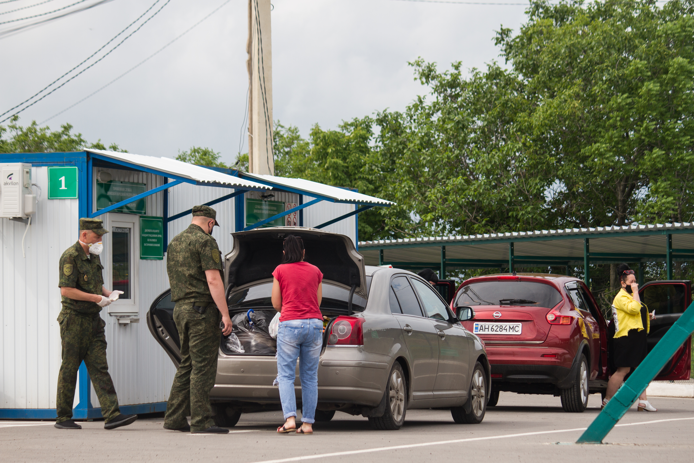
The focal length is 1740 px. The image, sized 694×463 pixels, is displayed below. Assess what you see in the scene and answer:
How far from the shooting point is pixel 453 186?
63.3 meters

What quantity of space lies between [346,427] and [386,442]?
10.0ft

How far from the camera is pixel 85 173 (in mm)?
17524

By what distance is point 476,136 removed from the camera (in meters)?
66.3

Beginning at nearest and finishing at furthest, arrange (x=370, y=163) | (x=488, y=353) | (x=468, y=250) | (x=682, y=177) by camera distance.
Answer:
(x=488, y=353), (x=468, y=250), (x=682, y=177), (x=370, y=163)

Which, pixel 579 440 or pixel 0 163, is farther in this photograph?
pixel 0 163

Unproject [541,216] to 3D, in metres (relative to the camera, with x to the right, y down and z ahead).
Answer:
(7.11, -0.54, 63.57)

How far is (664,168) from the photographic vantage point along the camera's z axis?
5875 cm

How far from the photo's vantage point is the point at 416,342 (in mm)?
16283

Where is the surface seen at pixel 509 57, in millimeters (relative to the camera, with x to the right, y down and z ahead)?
(6615, -7100, 70732)

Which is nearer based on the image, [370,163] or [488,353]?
[488,353]

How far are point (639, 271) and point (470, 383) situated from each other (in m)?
33.0

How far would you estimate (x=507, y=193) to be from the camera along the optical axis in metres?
62.5

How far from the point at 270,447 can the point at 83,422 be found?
15.9ft

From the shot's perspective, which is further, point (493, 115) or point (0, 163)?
point (493, 115)

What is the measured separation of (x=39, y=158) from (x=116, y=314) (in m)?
1.79

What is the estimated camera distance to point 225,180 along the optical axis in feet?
56.5

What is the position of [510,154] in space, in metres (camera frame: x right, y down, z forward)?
(5.85, -2.76, 62.13)

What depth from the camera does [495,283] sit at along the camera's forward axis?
73.0ft

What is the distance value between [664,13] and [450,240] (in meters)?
27.2

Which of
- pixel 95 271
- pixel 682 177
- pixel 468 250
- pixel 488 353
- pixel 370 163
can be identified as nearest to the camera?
pixel 95 271

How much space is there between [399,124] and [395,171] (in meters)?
3.74

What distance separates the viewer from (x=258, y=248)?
649 inches
